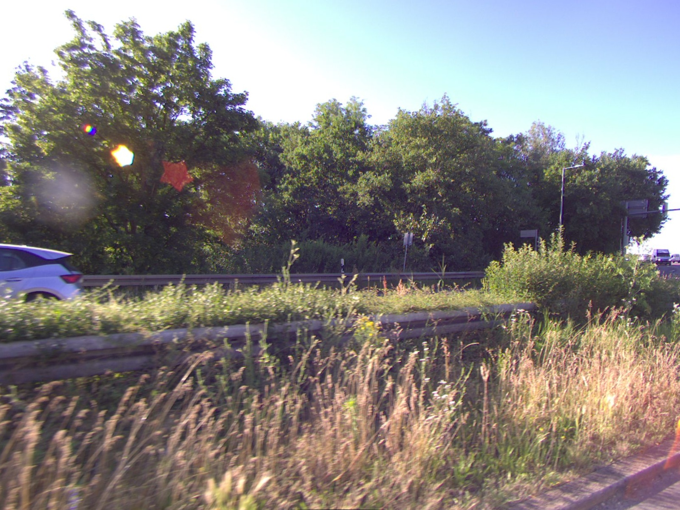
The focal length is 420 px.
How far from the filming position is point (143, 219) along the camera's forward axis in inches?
608

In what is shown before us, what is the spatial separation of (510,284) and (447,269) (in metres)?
15.7

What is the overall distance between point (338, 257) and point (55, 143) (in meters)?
11.1

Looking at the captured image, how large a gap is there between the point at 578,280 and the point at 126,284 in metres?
8.03

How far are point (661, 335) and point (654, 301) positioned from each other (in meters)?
1.75

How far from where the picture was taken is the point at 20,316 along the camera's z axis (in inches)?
117

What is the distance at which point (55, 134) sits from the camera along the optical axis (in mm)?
12959

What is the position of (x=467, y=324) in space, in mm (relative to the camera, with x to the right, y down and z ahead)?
(1612, 844, 5257)

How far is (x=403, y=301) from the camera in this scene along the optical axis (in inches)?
187

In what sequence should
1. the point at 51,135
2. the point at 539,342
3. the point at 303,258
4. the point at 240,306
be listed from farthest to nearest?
the point at 303,258 > the point at 51,135 > the point at 539,342 > the point at 240,306

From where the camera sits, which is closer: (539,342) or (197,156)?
(539,342)

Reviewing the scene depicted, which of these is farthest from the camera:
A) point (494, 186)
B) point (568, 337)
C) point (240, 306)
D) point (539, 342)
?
point (494, 186)

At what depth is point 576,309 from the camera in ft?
21.1

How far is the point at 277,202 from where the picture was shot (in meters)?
29.7

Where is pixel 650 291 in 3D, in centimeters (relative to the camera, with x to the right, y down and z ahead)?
(505, 58, 678)

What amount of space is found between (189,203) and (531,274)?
14099 mm

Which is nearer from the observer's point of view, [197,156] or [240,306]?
[240,306]

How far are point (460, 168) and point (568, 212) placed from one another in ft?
63.9

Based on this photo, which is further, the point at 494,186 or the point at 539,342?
the point at 494,186

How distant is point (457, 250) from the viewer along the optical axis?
22711mm

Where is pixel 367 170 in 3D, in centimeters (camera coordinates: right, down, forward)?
(166, -490, 2522)

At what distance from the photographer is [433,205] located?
24.1m

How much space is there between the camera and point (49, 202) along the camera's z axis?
13973 millimetres
